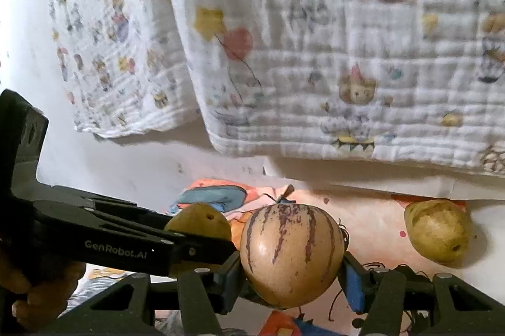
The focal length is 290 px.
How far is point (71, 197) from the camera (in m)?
0.164
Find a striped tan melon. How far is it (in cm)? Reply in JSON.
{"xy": [291, 250], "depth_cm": 11.3}
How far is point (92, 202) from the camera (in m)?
0.170
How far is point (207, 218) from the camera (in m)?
0.209
